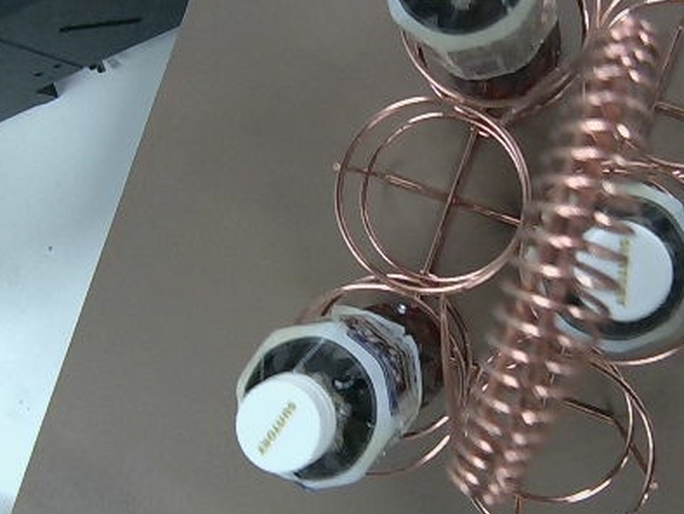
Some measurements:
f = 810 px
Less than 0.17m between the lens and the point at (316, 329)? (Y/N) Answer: N
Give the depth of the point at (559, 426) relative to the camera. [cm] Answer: 45.7cm
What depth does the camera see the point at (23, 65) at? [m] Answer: 0.530m
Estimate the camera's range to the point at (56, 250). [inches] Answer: 24.1in
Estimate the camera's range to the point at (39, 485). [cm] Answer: 52.3cm
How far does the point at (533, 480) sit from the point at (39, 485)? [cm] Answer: 30.6cm
